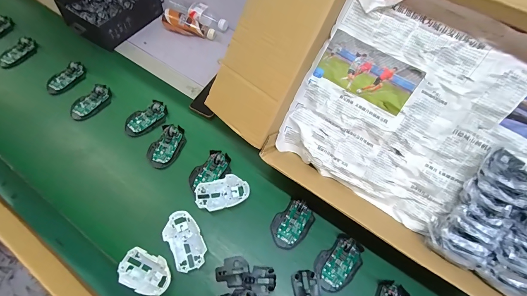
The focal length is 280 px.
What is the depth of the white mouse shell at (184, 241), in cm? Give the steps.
Endpoints: (172, 213), (198, 269)
Real span ≈ 12.3 cm
Span in the image = √((198 − 172)² + (269 − 213)²) = 62 px
Depth = focal length × real span / span in the image = 280 × 12.3 / 62 = 55.5 cm
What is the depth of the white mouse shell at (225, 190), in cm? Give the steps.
Endpoints: (194, 202), (248, 184)
Real span ≈ 12.5 cm
Span in the image = √((248 − 194)² + (202 − 184)²) = 57 px
Depth = focal length × real span / span in the image = 280 × 12.5 / 57 = 61.4 cm
